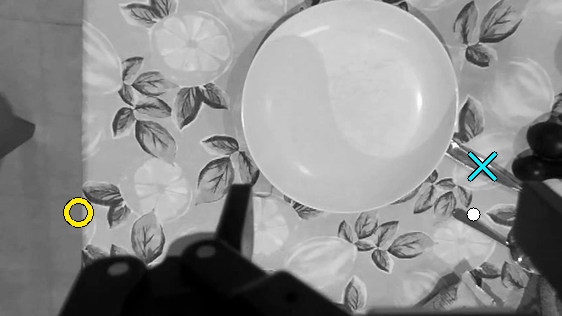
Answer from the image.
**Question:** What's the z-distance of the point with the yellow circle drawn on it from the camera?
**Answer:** approx. 1368 mm

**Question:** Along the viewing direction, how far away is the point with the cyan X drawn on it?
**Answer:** approx. 533 mm

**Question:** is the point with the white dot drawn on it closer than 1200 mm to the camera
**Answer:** yes

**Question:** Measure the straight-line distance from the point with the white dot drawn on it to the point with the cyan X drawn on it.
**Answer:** approx. 60 mm

